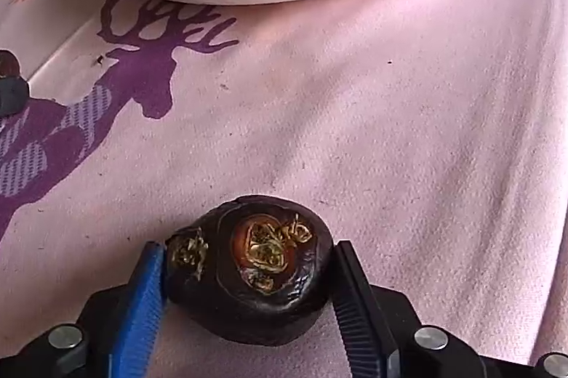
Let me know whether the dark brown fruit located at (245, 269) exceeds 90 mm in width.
no
